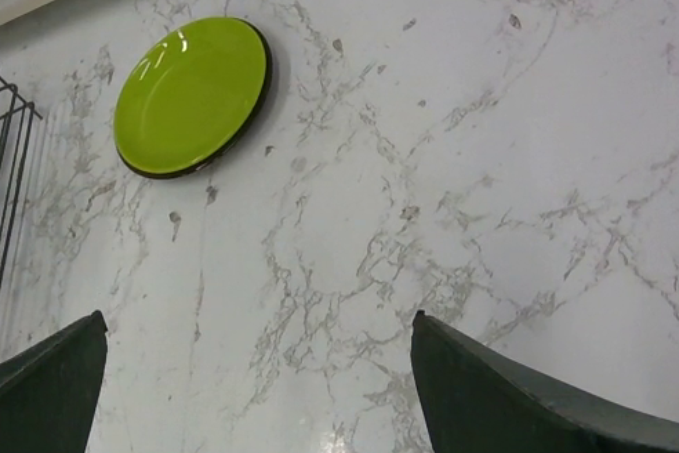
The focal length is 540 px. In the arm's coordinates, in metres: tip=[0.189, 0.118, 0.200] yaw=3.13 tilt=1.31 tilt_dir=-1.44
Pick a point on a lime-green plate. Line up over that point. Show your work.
Lime-green plate: pixel (191, 97)
Going straight down, the gripper lands at: (419, 410)
Error right in the picture ≈ -0.159 m
Error up in the picture ≈ 0.271 m
Picture right, in the arm's axes = (cos(yaw), sin(yaw)) = (cos(3.13), sin(3.13)) = (-1.000, 0.012)
Picture up, in the arm's axes = (-sin(yaw), cos(yaw)) = (-0.012, -1.000)
Move = error right × picture right + error up × picture up = -0.159 × (-1.000, 0.012) + 0.271 × (-0.012, -1.000) = (0.156, -0.273) m
Target = tip + move = (0.189, 0.118) + (0.156, -0.273) = (0.345, -0.155) m
Length of the move = √(0.156² + (-0.273)²) = 0.314 m
Lined up to begin with (within 0.02 m)? 0.314 ≥ 0.02, so no
